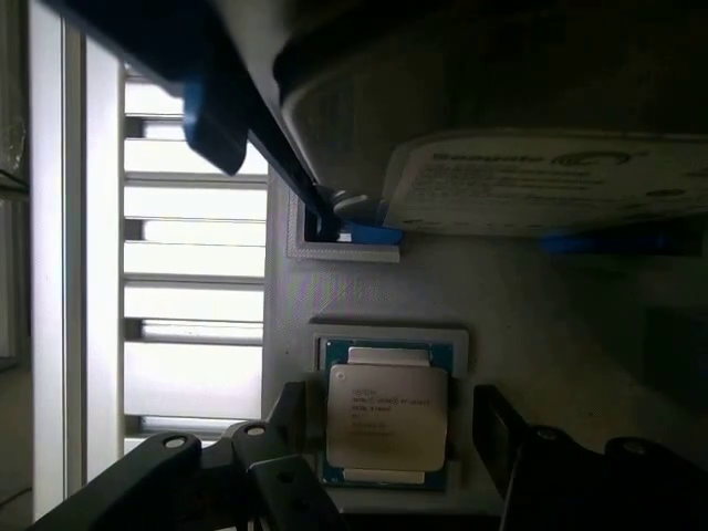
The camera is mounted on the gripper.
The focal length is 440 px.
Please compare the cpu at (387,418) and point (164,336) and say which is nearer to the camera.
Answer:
cpu at (387,418)
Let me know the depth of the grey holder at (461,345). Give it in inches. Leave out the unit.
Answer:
6.1
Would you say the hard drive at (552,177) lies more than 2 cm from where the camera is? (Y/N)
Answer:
Y.
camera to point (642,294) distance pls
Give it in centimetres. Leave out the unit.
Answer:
16.0
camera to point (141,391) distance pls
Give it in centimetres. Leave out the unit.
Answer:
17.8
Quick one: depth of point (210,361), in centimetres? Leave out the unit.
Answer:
17.6
